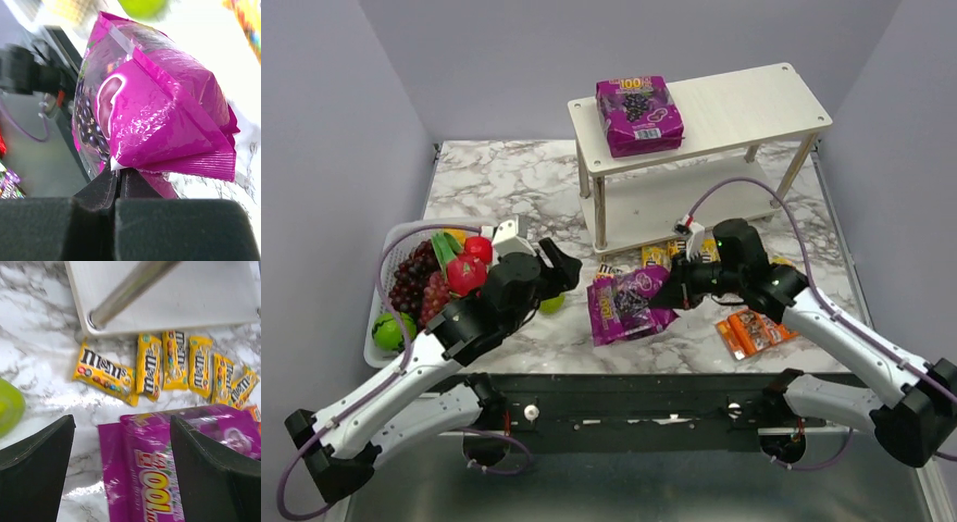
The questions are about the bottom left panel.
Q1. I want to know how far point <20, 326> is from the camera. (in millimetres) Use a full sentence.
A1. The camera sees point <20, 326> at a depth of 337 millimetres.

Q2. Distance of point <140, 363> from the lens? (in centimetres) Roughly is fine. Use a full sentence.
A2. The z-distance from the camera to point <140, 363> is 41 centimetres.

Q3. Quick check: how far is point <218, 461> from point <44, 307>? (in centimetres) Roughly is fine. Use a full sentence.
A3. The segment joining point <218, 461> and point <44, 307> has a length of 36 centimetres.

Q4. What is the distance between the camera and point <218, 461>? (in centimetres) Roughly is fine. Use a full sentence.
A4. Point <218, 461> has a depth from the camera of 8 centimetres.

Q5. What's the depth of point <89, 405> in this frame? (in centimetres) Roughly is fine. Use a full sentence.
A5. Seen from the camera, point <89, 405> lies at a depth of 38 centimetres.

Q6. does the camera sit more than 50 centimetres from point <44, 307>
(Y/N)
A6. N

